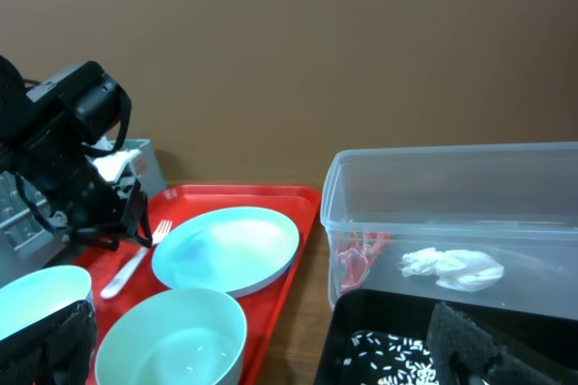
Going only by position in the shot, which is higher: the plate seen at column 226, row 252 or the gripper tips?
The plate seen at column 226, row 252.
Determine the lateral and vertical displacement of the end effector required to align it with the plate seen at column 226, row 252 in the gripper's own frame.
Left 1.9 inches, down 7.4 inches.
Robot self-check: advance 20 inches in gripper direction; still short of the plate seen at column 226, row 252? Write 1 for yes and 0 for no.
0
